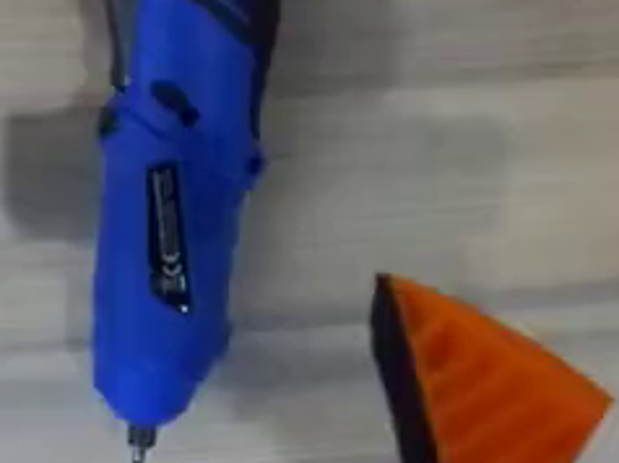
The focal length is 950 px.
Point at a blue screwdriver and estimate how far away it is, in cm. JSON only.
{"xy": [193, 1], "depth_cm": 28.1}
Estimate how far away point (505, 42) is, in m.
0.328
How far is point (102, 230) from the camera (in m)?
0.310
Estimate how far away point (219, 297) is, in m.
0.312
